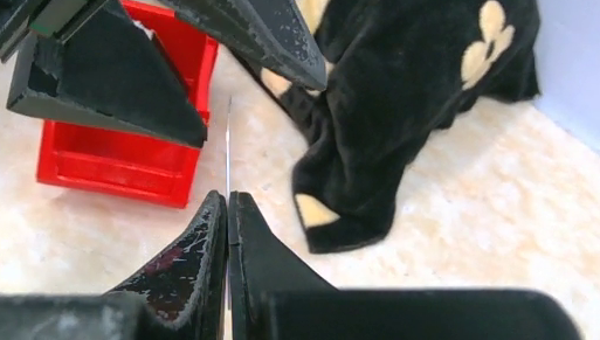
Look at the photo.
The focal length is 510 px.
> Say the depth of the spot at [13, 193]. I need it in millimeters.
386 millimeters
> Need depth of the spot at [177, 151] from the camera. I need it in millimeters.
457 millimeters
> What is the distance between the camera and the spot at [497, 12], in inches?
20.1 inches
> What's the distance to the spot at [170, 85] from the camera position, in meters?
0.212 meters
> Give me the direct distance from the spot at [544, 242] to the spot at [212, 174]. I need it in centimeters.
35.1 centimeters
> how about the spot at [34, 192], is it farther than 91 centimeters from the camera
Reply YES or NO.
NO
